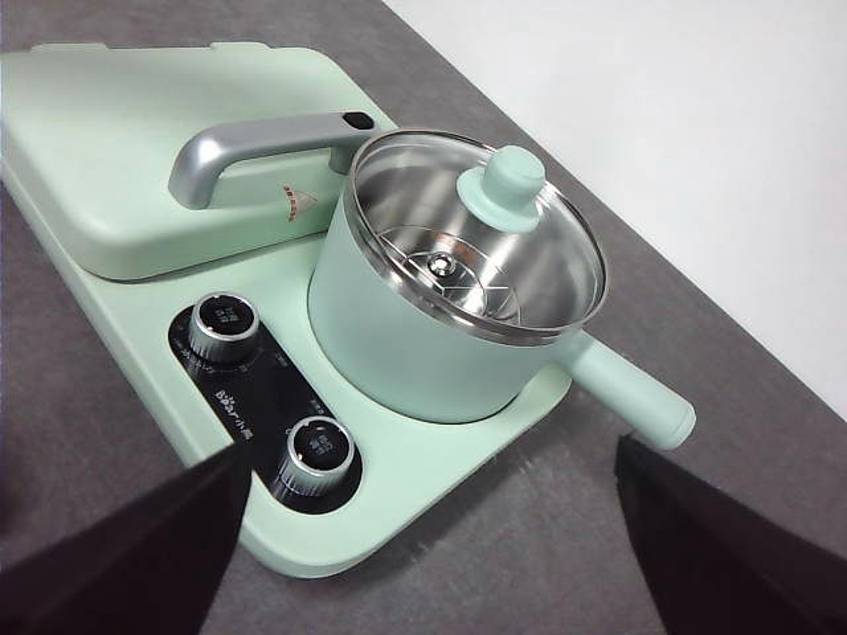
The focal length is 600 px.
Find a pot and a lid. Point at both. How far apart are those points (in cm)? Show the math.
Pot: pixel (459, 278), depth ~ 38.2 cm
Lid: pixel (504, 270), depth ~ 38.7 cm
Offset in the image plane ~ 3.0 cm
Depth offset = 38.7 - 38.2 = 0.5 cm
Straight-line distance = sqrt(offset in the image plane**2 + depth offset**2) = sqrt(3.0**2 + 0.5**2) = 3.0 cm
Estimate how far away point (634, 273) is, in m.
0.650
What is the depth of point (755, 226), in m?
0.627
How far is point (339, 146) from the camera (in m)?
0.369
